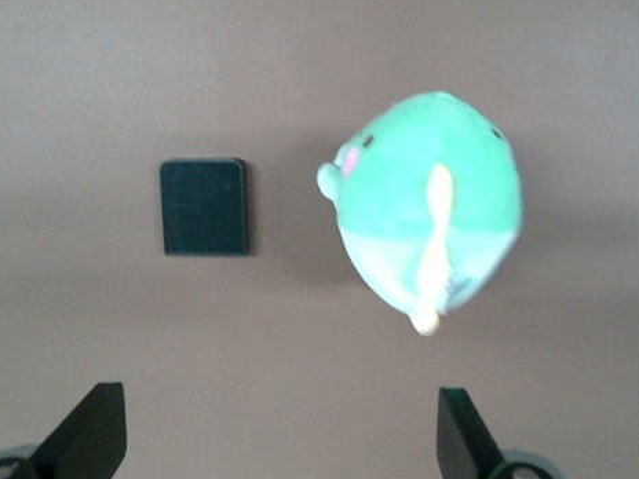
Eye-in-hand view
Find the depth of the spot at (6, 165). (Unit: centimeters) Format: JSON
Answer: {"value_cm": 47.3}
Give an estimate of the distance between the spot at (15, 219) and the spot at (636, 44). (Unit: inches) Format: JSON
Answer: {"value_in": 21.6}
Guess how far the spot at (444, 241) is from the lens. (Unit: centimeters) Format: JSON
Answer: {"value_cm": 26.8}
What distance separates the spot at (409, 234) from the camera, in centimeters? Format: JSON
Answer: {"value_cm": 27.3}
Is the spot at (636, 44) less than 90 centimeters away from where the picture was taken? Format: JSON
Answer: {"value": true}
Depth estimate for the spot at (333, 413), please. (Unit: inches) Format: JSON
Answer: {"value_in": 19.6}
